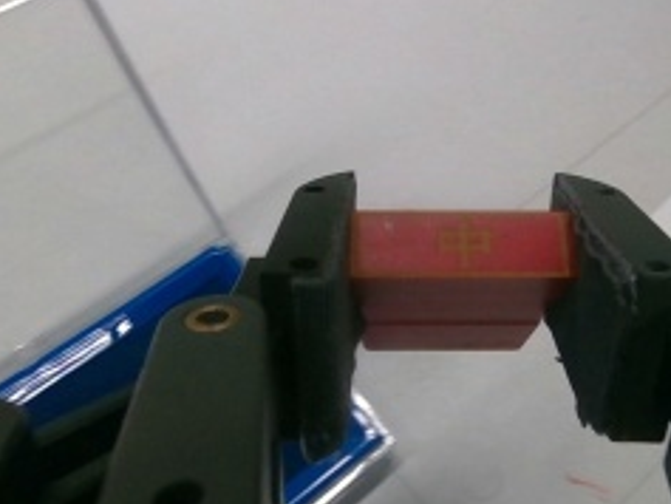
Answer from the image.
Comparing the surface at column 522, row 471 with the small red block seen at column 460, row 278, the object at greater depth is the surface at column 522, row 471.
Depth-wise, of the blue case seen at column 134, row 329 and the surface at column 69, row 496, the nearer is the surface at column 69, row 496.
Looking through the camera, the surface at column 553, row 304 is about 101 millimetres away.
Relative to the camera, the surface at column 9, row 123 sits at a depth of 261 millimetres.
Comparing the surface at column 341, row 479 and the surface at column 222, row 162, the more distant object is the surface at column 222, row 162.
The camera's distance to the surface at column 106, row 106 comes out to 262 millimetres.
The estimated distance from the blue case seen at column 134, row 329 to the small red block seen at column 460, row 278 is 126 millimetres.
